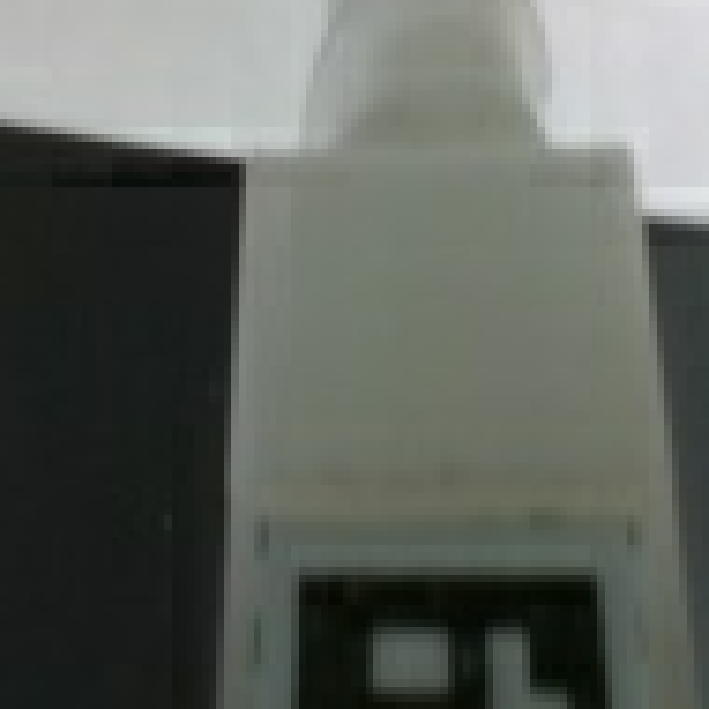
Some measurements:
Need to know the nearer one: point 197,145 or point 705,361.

point 197,145

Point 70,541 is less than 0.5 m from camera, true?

Yes

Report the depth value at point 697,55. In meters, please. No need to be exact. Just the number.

0.16

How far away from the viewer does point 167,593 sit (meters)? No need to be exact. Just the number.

0.25

